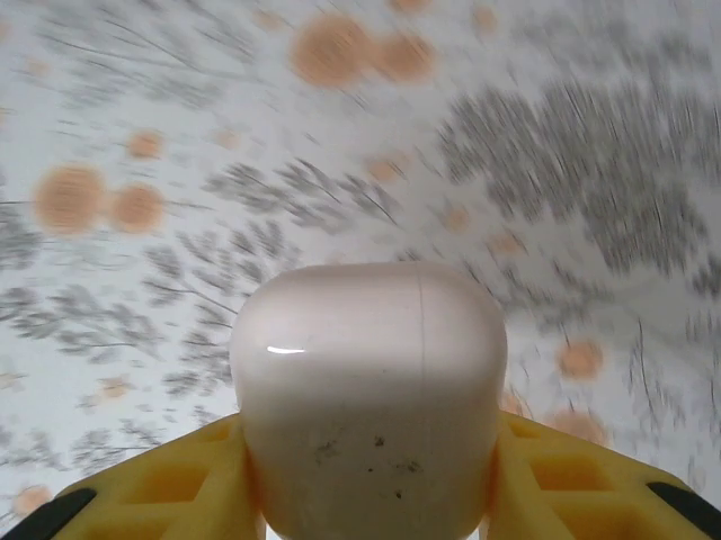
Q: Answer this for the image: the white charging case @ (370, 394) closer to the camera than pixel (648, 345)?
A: Yes.
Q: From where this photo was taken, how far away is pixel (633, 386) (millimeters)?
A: 211 mm.
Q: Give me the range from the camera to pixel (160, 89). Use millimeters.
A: 257 mm.
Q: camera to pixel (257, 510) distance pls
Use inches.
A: 2.7 in.
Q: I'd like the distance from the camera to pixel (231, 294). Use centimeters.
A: 23.4 cm.
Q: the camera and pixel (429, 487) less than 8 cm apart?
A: Yes.
